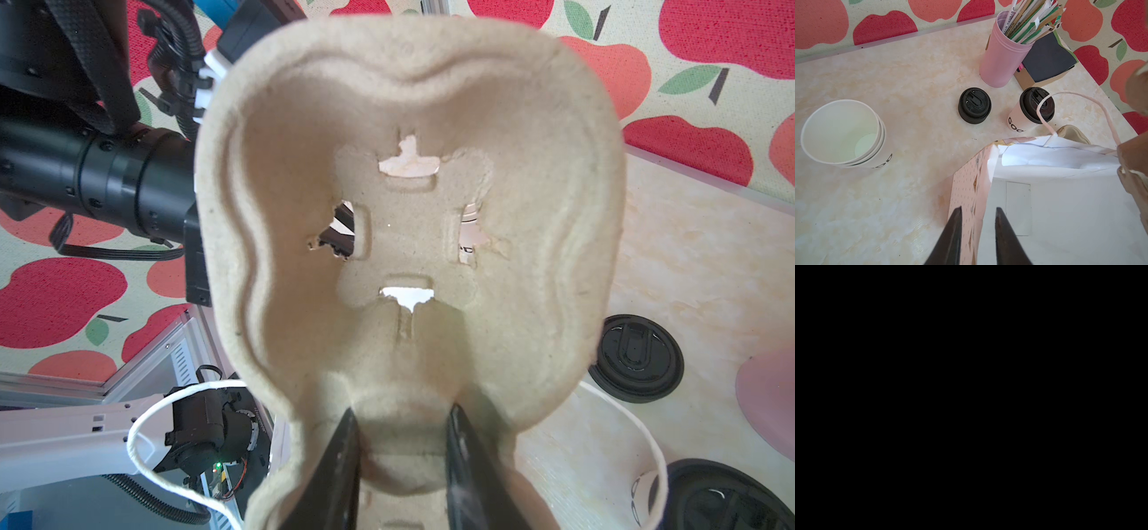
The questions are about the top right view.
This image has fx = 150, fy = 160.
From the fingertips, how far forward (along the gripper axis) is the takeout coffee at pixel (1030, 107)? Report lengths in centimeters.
25.6 cm
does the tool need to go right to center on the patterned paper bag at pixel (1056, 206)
yes
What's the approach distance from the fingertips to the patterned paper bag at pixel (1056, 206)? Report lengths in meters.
0.135 m
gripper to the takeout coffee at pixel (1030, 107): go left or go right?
right
